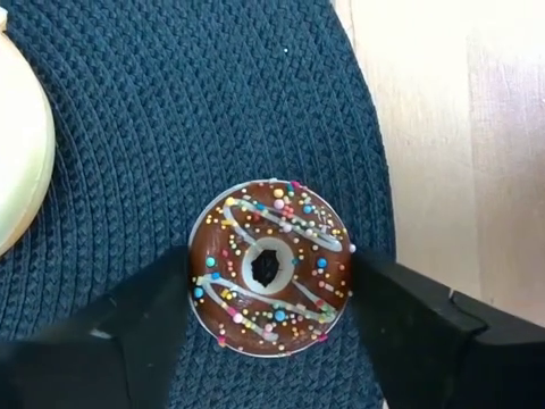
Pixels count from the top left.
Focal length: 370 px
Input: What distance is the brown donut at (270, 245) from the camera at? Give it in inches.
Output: Its depth is about 3.9 inches.
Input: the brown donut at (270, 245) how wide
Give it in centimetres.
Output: My estimate is 4.2 centimetres.
